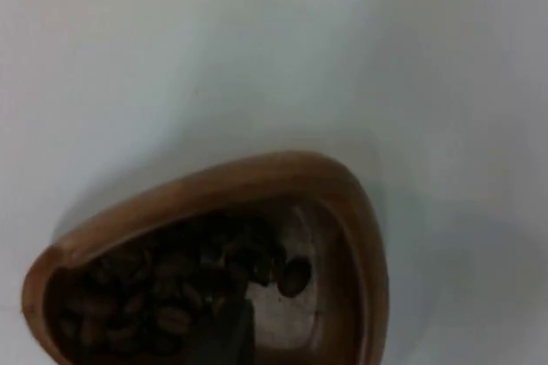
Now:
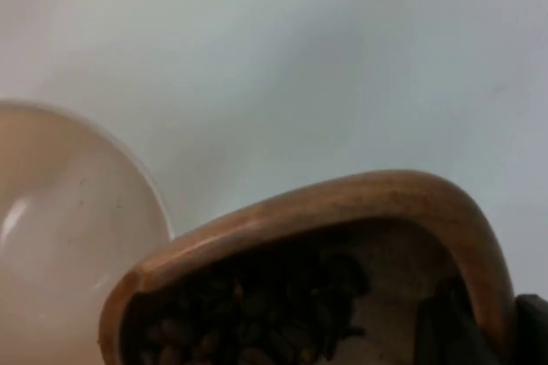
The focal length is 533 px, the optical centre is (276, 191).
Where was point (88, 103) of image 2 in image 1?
out of view
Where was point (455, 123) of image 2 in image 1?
out of view
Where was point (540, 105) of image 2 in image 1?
out of view
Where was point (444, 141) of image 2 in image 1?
out of view
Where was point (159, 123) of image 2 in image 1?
out of view
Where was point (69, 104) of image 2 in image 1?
out of view
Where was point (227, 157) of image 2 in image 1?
out of view
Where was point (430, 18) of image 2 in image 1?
out of view
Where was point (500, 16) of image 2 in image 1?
out of view
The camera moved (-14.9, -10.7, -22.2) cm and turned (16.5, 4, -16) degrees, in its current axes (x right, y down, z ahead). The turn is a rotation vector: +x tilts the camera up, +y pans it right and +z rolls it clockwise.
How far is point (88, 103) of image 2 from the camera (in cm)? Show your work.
In image 1: out of view, so can't triangulate
Depth ≈ 38.4 cm
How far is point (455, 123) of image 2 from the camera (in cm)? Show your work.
In image 1: out of view, so can't triangulate
Depth ≈ 39.6 cm
